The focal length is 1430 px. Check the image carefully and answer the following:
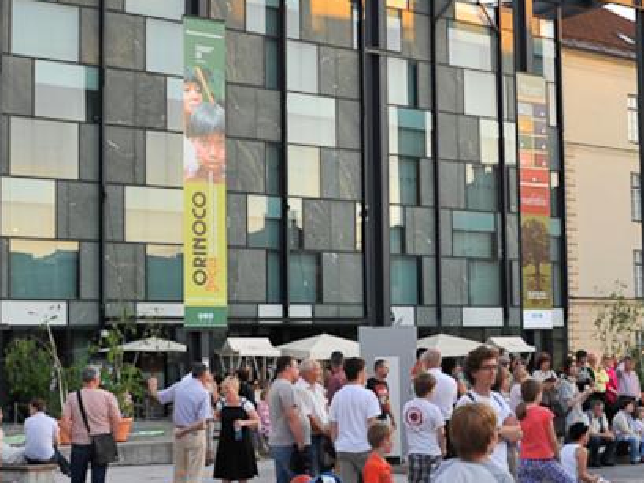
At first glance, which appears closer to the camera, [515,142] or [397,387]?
[397,387]

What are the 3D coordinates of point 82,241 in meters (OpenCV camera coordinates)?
(-6.40, 0.01, 39.29)

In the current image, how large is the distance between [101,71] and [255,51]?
4.83m

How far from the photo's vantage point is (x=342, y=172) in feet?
143

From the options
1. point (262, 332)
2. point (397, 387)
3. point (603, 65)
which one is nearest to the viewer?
point (397, 387)

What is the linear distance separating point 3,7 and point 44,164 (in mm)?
4224

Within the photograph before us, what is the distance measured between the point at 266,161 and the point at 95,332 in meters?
7.16

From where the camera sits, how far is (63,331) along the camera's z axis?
38.9 meters

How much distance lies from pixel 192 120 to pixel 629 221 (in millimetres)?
18690

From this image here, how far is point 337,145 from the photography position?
43.7 m

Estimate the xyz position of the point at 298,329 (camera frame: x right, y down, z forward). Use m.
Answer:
(-0.68, 2.63, 42.83)

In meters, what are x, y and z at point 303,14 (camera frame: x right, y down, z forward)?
(-0.54, -6.80, 43.32)

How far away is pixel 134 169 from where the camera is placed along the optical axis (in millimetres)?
40276

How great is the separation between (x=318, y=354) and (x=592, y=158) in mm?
18668

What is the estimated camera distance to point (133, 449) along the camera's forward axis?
23750 mm

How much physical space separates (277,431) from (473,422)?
7769 mm

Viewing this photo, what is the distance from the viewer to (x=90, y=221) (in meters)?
39.5

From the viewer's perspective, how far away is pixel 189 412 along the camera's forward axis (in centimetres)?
1533

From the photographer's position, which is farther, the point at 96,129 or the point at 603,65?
the point at 603,65

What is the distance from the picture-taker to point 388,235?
43.9m

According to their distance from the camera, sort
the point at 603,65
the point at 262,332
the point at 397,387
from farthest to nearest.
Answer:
the point at 603,65
the point at 262,332
the point at 397,387

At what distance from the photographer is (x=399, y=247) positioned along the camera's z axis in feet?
146

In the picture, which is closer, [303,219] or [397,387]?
[397,387]
